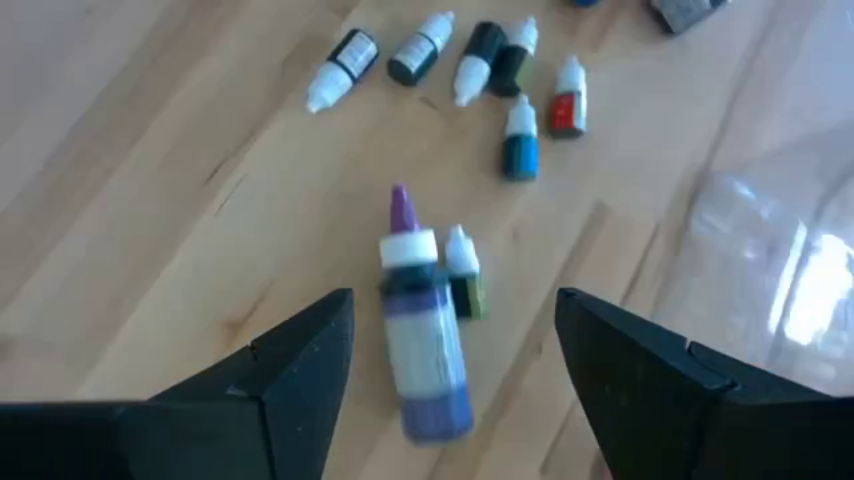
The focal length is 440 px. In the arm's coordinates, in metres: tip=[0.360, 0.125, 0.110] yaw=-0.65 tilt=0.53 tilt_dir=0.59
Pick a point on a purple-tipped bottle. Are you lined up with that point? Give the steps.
Purple-tipped bottle: at (420, 327)
Where the gripper would land: (411, 307)
Error right in the picture ~ 0.004 m
Error up in the picture ~ -0.009 m
Picture right, in the arm's axes = (cos(yaw), sin(yaw)) = (cos(-0.65), sin(-0.65)) = (0.796, -0.605)
Picture up, in the arm's axes = (-sin(yaw), cos(yaw)) = (0.605, 0.796)
Move = error right * picture right + error up * picture up = 0.004 * (0.796, -0.605) + (-0.009) * (0.605, 0.796) = (-0.002, -0.010) m
Target = tip + move = (0.360, 0.125) + (-0.002, -0.010) = (0.358, 0.115) m
Distance to move = sqrt((-0.002)**2 + (-0.010)**2) = 0.010 m
Lined up (within 0.02 m)? 0.010 < 0.02, so yes
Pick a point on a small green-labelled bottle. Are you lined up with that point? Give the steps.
Small green-labelled bottle: at (463, 275)
Where the gripper would land: (411, 307)
Error right in the picture ~ 0.031 m
Error up in the picture ~ 0.016 m
Picture right, in the arm's axes = (cos(yaw), sin(yaw)) = (cos(-0.65), sin(-0.65)) = (0.796, -0.605)
Picture up, in the arm's axes = (-sin(yaw), cos(yaw)) = (0.605, 0.796)
Move = error right * picture right + error up * picture up = 0.031 * (0.796, -0.605) + 0.016 * (0.605, 0.796) = (0.034, -0.006) m
Target = tip + move = (0.360, 0.125) + (0.034, -0.006) = (0.394, 0.119) m
Distance to move = sqrt(0.034**2 + (-0.006)**2) = 0.035 m
Lined up (within 0.02 m)? 0.035 >= 0.02, so no
